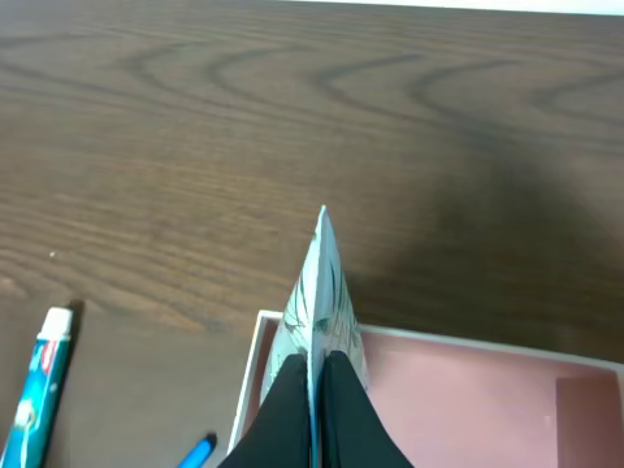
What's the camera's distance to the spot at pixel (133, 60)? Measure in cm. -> 44.1 cm
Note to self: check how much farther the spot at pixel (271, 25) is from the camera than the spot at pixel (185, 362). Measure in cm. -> 11.7 cm
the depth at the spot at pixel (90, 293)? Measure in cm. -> 34.9 cm
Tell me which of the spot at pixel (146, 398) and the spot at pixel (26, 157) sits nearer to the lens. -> The spot at pixel (146, 398)
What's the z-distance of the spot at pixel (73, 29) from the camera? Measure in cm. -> 47.0 cm
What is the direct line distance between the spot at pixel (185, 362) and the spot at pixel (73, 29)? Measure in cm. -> 39.9 cm
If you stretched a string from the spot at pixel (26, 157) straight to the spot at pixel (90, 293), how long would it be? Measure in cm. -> 16.8 cm
